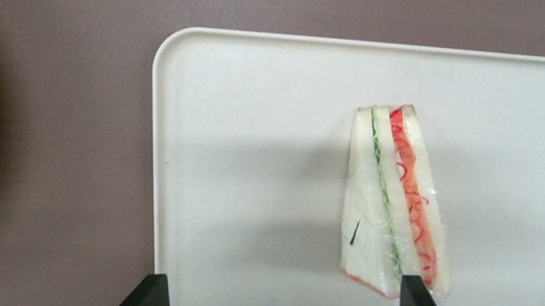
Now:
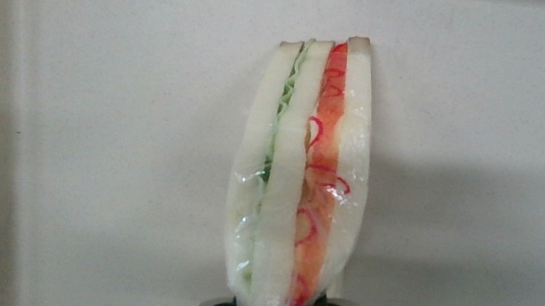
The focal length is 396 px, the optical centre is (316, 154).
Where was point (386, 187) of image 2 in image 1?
hidden
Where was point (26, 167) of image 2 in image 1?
[172, 185]
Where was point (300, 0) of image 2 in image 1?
[357, 67]
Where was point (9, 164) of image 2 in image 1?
[161, 184]
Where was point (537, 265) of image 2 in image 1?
[501, 218]
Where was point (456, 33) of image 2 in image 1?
[451, 83]
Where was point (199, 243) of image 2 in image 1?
[294, 225]
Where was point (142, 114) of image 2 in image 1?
[255, 144]
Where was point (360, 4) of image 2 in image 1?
[394, 68]
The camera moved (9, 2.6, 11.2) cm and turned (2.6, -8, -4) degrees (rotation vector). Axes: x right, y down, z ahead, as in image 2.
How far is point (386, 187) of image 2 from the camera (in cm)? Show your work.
Same point in image 1: hidden, so can't triangulate
Depth ≈ 21.0 cm
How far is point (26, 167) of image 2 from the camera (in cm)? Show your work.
Same point in image 1: (172, 185)
Lens distortion: small
Corrected for the turn = (172, 185) rotated by (-2.6, 8, 4) degrees = (229, 194)
Shift in x = 229 − 26 = 203 px
Pixels from centre = 229 − 316 = -87 px
Depth = (focal length × move right − pixels from centre × move ahead) / shift = (396 × 9 − (-87) × 11.2) / 203 = (3564 − (-974.4)) / 203 = 4538.4 / 203 = 22.4 cm
